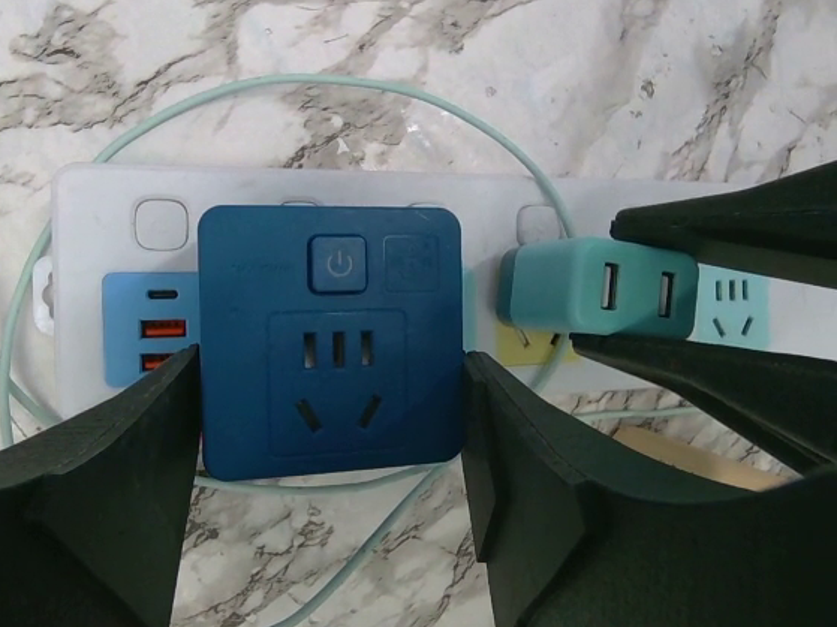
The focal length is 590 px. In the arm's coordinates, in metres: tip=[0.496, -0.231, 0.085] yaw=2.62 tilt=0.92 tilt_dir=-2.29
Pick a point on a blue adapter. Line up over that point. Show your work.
Blue adapter: at (330, 359)
Going straight down, the gripper lands at: (336, 365)
Gap right in the image ≈ -0.006 m
Gap up in the image ≈ 0.003 m
Image right, in the arm's axes = (cos(yaw), sin(yaw)) = (cos(2.62), sin(2.62)) = (-0.867, 0.498)
Image up, in the arm's axes = (-sin(yaw), cos(yaw)) = (-0.498, -0.867)
Move = gap right * image right + gap up * image up = -0.006 * (-0.867, 0.498) + 0.003 * (-0.498, -0.867) = (0.004, -0.006) m
Goal = tip + move = (0.496, -0.231) + (0.004, -0.006) = (0.500, -0.237) m
Distance to move = sqrt(0.004^2 + (-0.006)^2) = 0.007 m
Lined up to begin with (within 0.02 m)? 0.007 < 0.02, so yes
